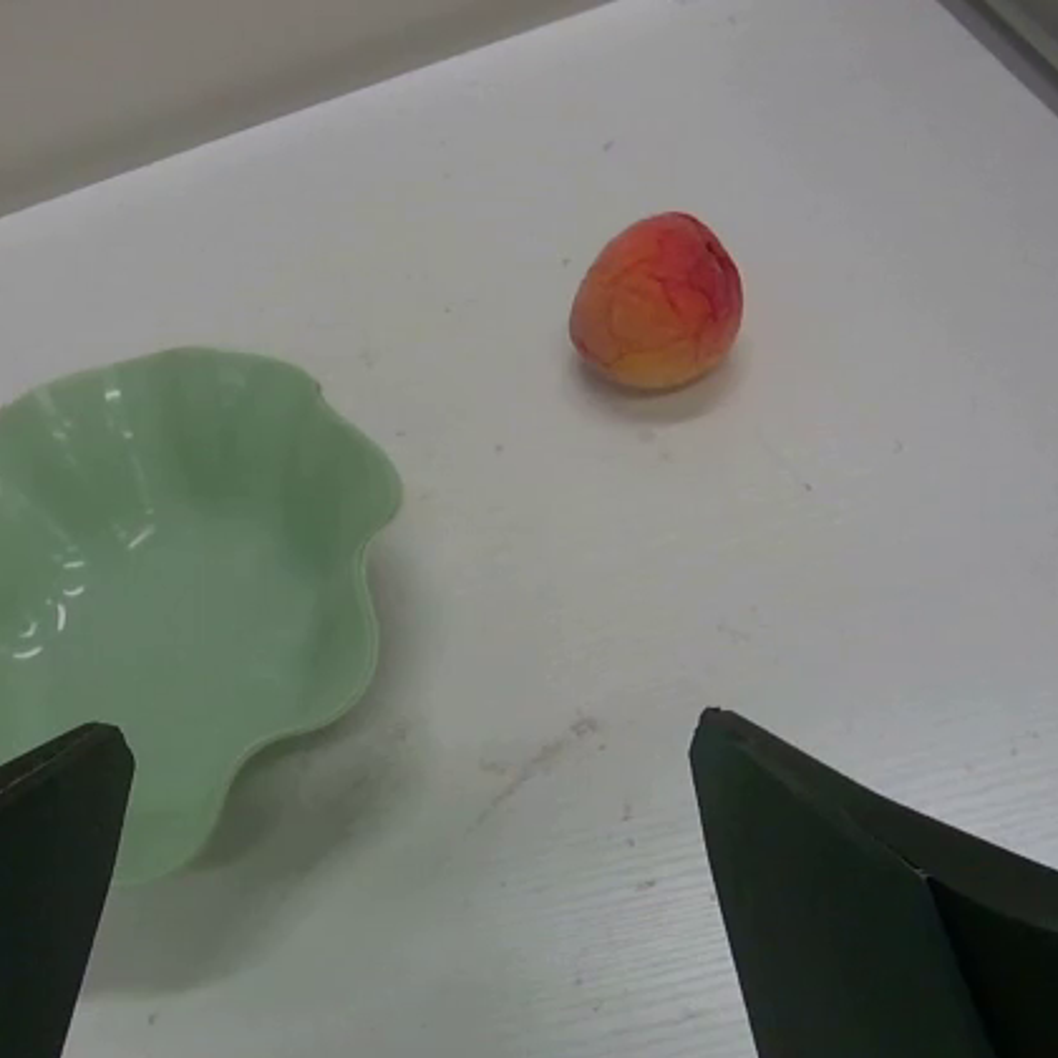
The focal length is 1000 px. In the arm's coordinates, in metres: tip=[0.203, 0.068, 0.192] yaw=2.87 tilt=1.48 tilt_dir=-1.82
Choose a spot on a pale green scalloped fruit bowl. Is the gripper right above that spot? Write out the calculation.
Pale green scalloped fruit bowl: at (137, 552)
Where the gripper would land: (586, 1011)
Offset right in the picture: about -0.170 m
Offset up in the picture: about 0.190 m
Picture right, in the arm's axes = (cos(yaw), sin(yaw)) = (cos(2.87), sin(2.87)) = (-0.963, 0.268)
Picture up, in the arm's axes = (-sin(yaw), cos(yaw)) = (-0.268, -0.963)
Move = offset right * picture right + offset up * picture up = -0.170 * (-0.963, 0.268) + 0.190 * (-0.268, -0.963) = (0.113, -0.229) m
Target = tip + move = (0.203, 0.068) + (0.113, -0.229) = (0.316, -0.161) m
Distance to move = sqrt(0.113^2 + (-0.229)^2) = 0.255 m
Lined up (within 0.02 m)? 0.255 >= 0.02, so no
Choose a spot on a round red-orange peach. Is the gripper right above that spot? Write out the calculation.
Round red-orange peach: at (656, 313)
Where the gripper would land: (586, 1011)
Offset right in the picture: about 0.055 m
Offset up in the picture: about 0.234 m
Picture right, in the arm's axes = (cos(yaw), sin(yaw)) = (cos(2.87), sin(2.87)) = (-0.963, 0.268)
Picture up, in the arm's axes = (-sin(yaw), cos(yaw)) = (-0.268, -0.963)
Move = offset right * picture right + offset up * picture up = 0.055 * (-0.963, 0.268) + 0.234 * (-0.268, -0.963) = (-0.116, -0.211) m
Target = tip + move = (0.203, 0.068) + (-0.116, -0.211) = (0.087, -0.143) m
Distance to move = sqrt((-0.116)^2 + (-0.211)^2) = 0.241 m
Lined up (within 0.02 m)? 0.241 >= 0.02, so no
